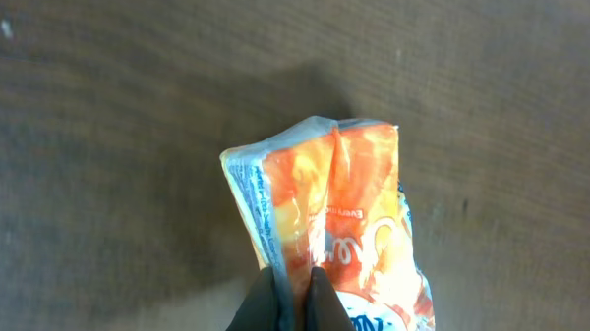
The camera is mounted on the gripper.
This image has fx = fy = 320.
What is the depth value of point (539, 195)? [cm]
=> 13.9 cm
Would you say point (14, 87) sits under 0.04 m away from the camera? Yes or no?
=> no
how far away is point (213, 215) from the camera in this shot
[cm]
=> 10.2 cm
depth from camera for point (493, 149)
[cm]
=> 13.2 cm
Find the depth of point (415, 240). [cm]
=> 12.2 cm
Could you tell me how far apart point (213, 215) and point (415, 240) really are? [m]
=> 0.076 m
